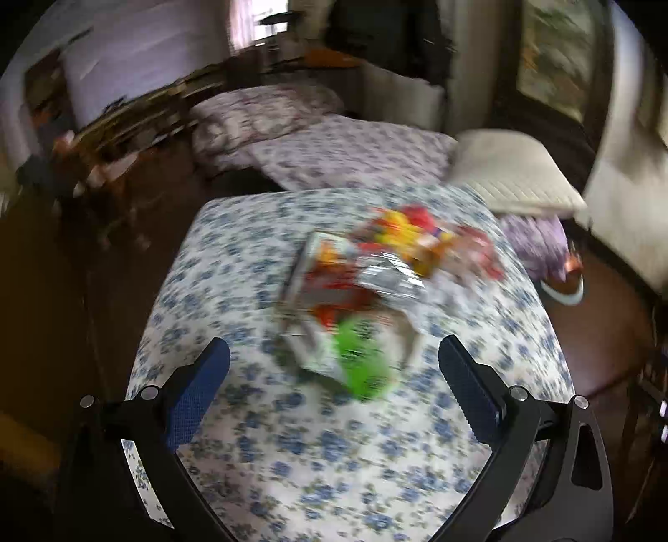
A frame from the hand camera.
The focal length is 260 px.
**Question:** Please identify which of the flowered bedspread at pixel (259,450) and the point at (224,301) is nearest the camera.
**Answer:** the flowered bedspread at pixel (259,450)

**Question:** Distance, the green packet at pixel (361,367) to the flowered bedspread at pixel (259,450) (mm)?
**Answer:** roughly 112 mm

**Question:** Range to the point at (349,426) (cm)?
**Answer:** roughly 17.9 cm

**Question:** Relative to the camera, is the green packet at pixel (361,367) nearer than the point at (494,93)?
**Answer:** yes

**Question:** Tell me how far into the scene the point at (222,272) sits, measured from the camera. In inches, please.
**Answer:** roughly 11.7 in

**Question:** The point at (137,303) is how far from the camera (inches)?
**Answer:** roughly 35.0 in

